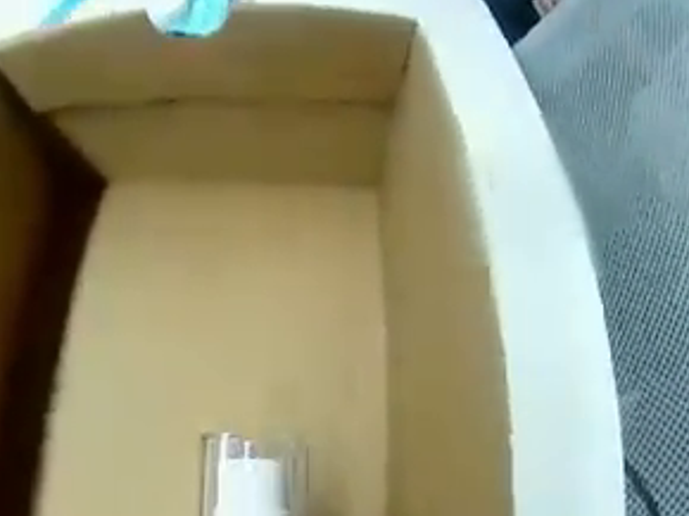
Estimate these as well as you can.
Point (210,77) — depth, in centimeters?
17.5 centimeters
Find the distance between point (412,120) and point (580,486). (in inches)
6.0 inches
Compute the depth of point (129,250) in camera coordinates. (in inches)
7.8 inches
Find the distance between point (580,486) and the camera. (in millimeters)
175 millimeters
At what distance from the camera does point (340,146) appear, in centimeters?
21.2 centimeters
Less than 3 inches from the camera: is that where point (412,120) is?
no
